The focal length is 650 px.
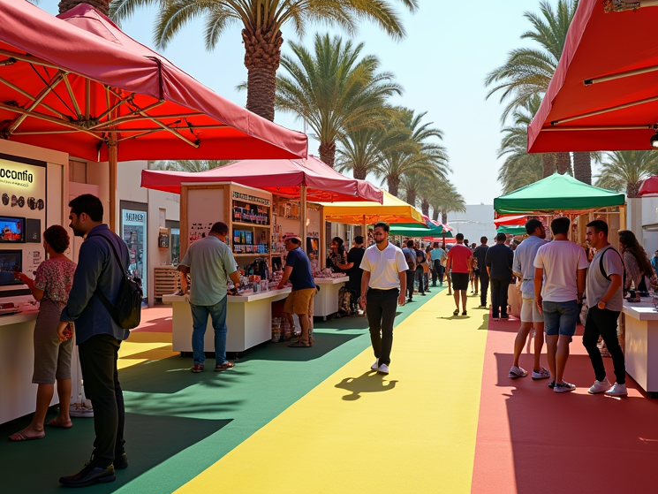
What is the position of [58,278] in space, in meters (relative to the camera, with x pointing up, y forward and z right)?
(-0.28, 5.98, -2.42)

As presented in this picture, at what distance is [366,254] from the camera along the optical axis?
8.78m

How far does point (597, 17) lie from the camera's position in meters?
3.79

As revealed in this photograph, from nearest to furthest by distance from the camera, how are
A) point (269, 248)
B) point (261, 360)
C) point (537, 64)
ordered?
point (261, 360)
point (269, 248)
point (537, 64)

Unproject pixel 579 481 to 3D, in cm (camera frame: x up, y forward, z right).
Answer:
(-171, 467, 183)

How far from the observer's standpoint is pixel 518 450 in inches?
214

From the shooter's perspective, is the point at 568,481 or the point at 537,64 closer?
the point at 568,481

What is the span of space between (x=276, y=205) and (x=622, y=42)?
11.1 m

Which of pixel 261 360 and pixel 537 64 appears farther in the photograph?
pixel 537 64

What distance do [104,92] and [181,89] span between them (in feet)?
8.33

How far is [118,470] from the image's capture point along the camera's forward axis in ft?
16.7

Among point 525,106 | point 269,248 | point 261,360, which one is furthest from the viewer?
point 525,106

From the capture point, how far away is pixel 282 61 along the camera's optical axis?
75.9ft

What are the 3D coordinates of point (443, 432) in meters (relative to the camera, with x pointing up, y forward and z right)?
(-1.73, 6.03, 1.07)

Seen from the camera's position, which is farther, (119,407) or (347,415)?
(347,415)

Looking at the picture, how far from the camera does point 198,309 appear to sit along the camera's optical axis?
358 inches

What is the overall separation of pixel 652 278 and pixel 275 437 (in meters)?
5.60

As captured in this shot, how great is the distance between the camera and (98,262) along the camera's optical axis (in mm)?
4767

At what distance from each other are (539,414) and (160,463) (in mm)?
3711

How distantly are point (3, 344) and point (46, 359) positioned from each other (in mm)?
431

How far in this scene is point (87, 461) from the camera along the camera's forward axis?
5.25 meters

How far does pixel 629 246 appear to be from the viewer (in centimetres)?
808

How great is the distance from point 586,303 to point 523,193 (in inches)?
240
